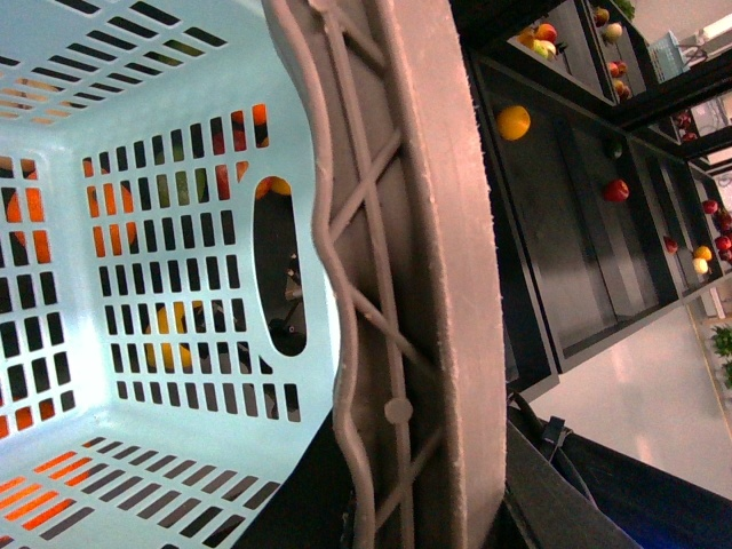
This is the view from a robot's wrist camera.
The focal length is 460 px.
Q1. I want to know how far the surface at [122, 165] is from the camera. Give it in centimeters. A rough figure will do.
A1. It's roughly 31cm from the lens.

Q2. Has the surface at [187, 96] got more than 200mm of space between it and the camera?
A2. yes

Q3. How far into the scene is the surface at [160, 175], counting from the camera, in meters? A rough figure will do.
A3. Approximately 0.28m.

